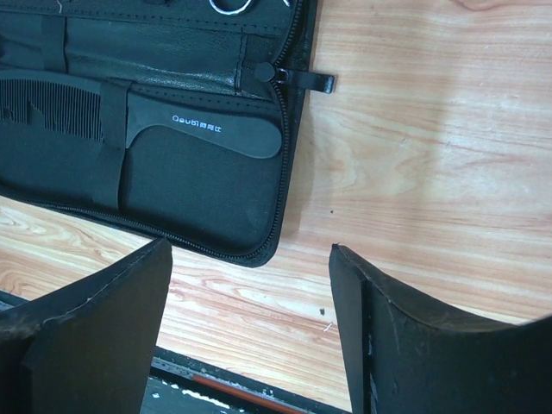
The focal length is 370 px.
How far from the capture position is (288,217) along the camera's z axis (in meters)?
0.219

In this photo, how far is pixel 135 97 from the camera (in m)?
0.206

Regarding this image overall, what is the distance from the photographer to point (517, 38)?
156 millimetres

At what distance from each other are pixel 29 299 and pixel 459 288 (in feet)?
1.166

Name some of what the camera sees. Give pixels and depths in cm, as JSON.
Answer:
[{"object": "case", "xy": [186, 190], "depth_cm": 21.3}, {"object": "handle", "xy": [225, 134], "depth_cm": 19.5}]

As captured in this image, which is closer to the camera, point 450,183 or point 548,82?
point 548,82

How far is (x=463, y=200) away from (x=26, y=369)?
7.33 inches

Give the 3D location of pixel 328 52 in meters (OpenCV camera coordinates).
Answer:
(0.025, -0.076, 0.180)

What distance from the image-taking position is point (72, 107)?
0.222 m

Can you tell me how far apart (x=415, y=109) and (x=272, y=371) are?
199 millimetres

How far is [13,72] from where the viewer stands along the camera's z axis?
22.9cm

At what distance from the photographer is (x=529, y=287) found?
190 millimetres

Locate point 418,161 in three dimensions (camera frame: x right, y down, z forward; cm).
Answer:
(7.1, -2.2, 18.5)

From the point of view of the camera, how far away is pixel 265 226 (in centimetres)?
20.5

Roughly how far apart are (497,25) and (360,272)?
0.420ft

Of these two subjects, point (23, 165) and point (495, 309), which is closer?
point (495, 309)

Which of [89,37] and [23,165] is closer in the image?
[89,37]

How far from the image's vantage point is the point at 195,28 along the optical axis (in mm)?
189
